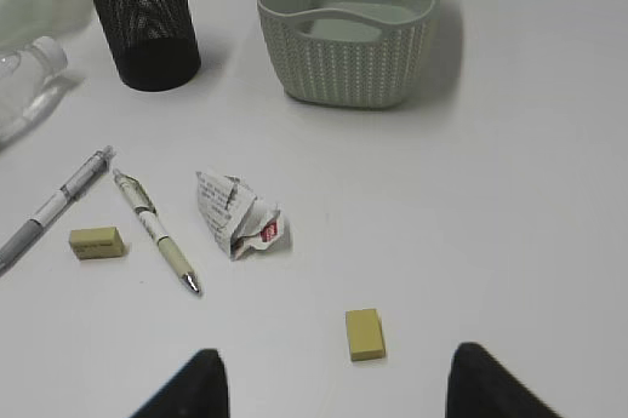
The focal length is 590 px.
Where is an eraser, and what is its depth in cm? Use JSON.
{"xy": [365, 335], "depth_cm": 37.6}
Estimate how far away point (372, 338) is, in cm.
37.4
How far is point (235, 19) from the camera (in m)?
0.625
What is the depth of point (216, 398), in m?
0.108
